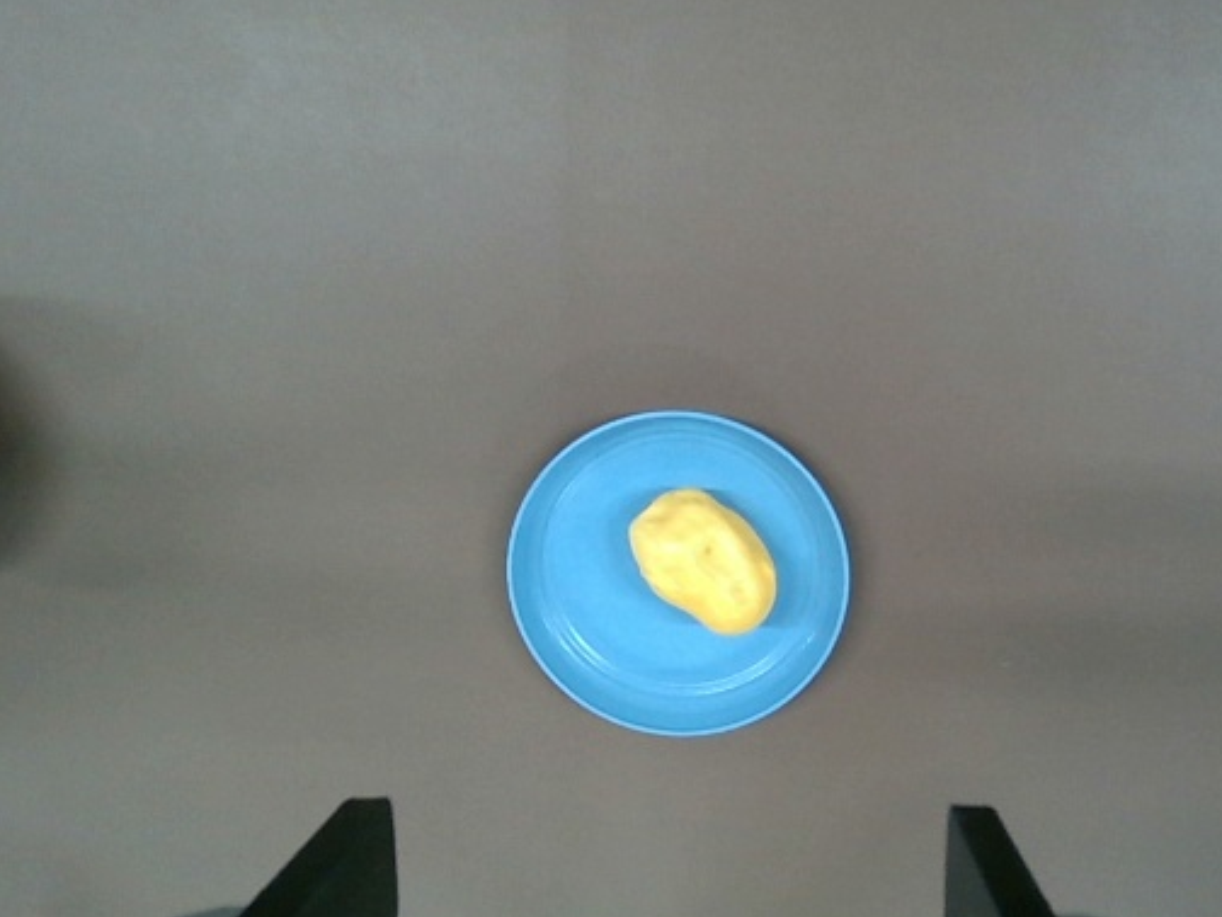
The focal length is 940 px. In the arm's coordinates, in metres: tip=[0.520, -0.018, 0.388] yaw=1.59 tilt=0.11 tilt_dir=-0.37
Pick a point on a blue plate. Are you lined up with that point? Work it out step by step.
Blue plate: at (619, 648)
Where the gripper would land: (743, 443)
Error right in the picture ~ -0.076 m
Error up in the picture ~ -0.129 m
Picture right, in the arm's axes = (cos(yaw), sin(yaw)) = (cos(1.59), sin(1.59)) = (-0.019, 1.000)
Picture up, in the arm's axes = (-sin(yaw), cos(yaw)) = (-1.000, -0.019)
Move = error right * picture right + error up * picture up = -0.076 * (-0.019, 1.000) + (-0.129) * (-1.000, -0.019) = (0.130, -0.074) m
Target = tip + move = (0.520, -0.018) + (0.130, -0.074) = (0.650, -0.092) m
Distance to move = sqrt(0.130**2 + (-0.074)**2) = 0.150 m
Lined up (within 0.02 m)? 0.150 >= 0.02, so no
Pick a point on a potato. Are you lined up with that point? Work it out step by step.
Potato: at (699, 554)
Where the gripper would land: (743, 443)
Error right in the picture ~ -0.023 m
Error up in the picture ~ -0.053 m
Picture right, in the arm's axes = (cos(yaw), sin(yaw)) = (cos(1.59), sin(1.59)) = (-0.019, 1.000)
Picture up, in the arm's axes = (-sin(yaw), cos(yaw)) = (-1.000, -0.019)
Move = error right * picture right + error up * picture up = -0.023 * (-0.019, 1.000) + (-0.053) * (-1.000, -0.019) = (0.053, -0.022) m
Target = tip + move = (0.520, -0.018) + (0.053, -0.022) = (0.573, -0.040) m
Distance to move = sqrt(0.053**2 + (-0.022)**2) = 0.057 m
Lined up (within 0.02 m)? 0.057 >= 0.02, so no
